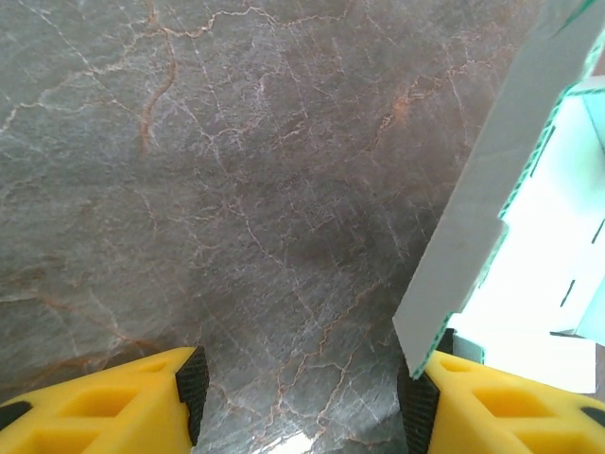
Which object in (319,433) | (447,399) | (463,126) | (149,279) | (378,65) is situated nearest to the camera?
(447,399)

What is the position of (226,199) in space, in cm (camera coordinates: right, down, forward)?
(-2.2, -0.9, 11.4)

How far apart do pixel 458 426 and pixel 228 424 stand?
0.219ft

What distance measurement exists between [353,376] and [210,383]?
0.056 m

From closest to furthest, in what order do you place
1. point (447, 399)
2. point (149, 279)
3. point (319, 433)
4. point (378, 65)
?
1. point (447, 399)
2. point (149, 279)
3. point (319, 433)
4. point (378, 65)

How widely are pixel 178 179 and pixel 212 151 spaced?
0.015 m

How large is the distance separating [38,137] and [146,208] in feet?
0.094

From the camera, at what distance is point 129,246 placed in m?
0.095

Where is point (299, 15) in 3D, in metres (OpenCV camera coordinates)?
(0.001, -0.084, 0.147)

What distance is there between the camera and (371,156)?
16.1 centimetres

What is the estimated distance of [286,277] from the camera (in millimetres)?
124

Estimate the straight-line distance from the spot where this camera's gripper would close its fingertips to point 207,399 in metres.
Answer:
0.030

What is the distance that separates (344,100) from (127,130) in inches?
3.57

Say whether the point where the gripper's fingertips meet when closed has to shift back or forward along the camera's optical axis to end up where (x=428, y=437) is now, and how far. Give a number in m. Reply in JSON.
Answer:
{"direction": "back", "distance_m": 0.019}

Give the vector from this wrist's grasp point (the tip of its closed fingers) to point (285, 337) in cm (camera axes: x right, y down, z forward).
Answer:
(-0.5, 0.1, 2.7)

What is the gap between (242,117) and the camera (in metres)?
0.122

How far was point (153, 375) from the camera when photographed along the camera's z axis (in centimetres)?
7.4

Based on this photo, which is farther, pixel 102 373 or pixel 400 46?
pixel 400 46

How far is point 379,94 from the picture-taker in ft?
0.564

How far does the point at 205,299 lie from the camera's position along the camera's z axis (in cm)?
10.5

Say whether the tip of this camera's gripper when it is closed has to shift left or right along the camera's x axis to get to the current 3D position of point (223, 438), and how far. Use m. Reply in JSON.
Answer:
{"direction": "left", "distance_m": 0.022}

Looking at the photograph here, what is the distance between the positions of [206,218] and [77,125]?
0.132ft

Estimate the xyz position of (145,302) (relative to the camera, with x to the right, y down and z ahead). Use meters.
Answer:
(-0.039, 0.019, 0.095)

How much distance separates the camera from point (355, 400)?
134 millimetres

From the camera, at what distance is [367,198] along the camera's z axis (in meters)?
0.155

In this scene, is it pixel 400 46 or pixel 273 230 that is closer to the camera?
pixel 273 230

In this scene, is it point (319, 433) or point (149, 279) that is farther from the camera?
point (319, 433)
